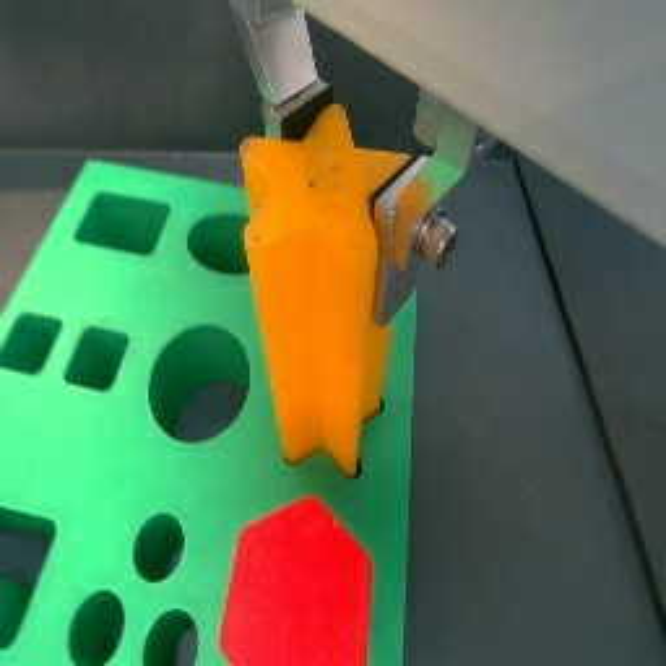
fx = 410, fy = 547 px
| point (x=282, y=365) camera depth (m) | 0.143 |
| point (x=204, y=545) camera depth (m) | 0.177 |
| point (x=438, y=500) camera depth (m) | 0.238 |
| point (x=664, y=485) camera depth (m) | 0.224 |
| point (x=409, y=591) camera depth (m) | 0.217 |
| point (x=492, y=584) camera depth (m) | 0.220 |
